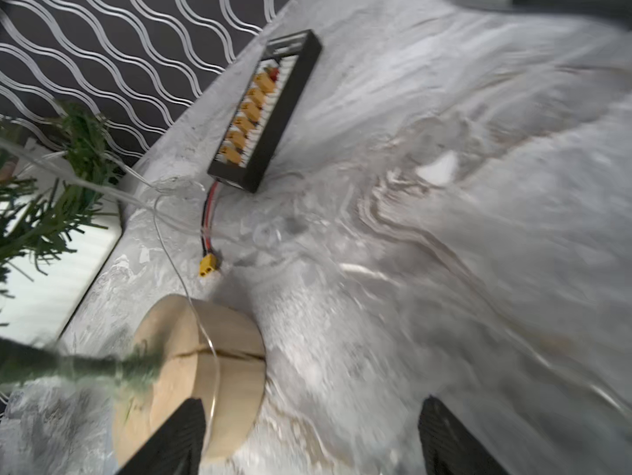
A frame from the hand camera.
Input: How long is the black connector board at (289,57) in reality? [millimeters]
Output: About 146 millimeters
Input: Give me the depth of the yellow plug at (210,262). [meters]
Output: About 0.257 meters
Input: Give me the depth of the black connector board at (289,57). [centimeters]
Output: About 26.9 centimeters
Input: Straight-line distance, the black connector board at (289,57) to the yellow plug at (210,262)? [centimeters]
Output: About 18.7 centimeters
